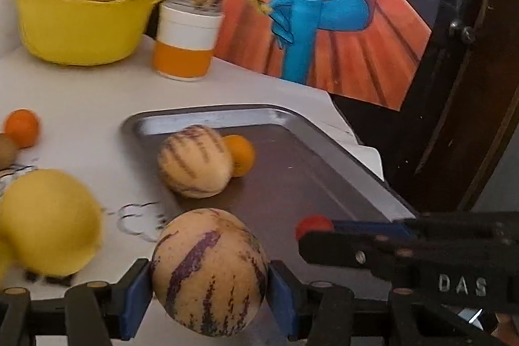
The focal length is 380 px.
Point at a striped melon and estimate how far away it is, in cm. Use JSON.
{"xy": [210, 266], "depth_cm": 12.2}
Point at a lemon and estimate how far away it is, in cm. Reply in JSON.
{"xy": [49, 215], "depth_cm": 16.9}
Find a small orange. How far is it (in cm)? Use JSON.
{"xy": [21, 126], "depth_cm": 27.2}
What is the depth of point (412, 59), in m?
0.823
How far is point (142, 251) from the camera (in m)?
0.224
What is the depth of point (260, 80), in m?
0.551
